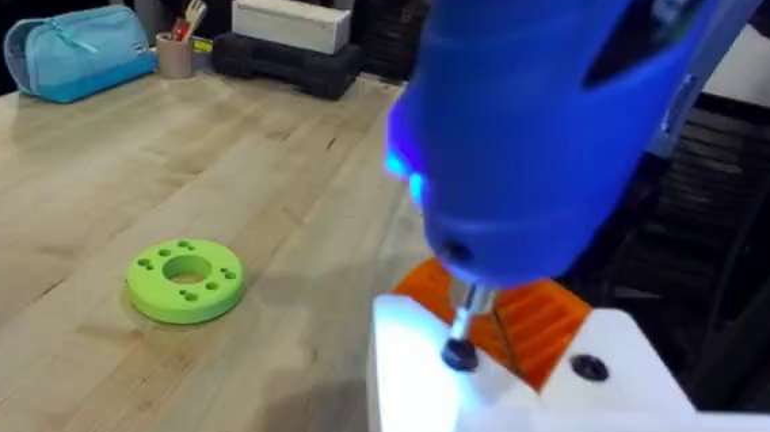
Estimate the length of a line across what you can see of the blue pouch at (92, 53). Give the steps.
Real span ~ 18.8 cm
Endpoints: (8, 67), (148, 44)
Apparent span = sqrt((148 - 8)**2 + (67 - 44)**2) = 142 px
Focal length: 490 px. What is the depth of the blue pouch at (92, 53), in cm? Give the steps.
Distance from the camera = focal length * real span / apparent span = 490 * 18.8 / 142 = 64.9 cm
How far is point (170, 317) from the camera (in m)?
0.358
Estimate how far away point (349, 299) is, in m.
0.421
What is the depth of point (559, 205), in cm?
11.4
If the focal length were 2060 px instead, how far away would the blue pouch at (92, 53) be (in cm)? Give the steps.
Distance from the camera = focal length * real span / apparent span = 2060 * 18.8 / 142 = 272.7 cm
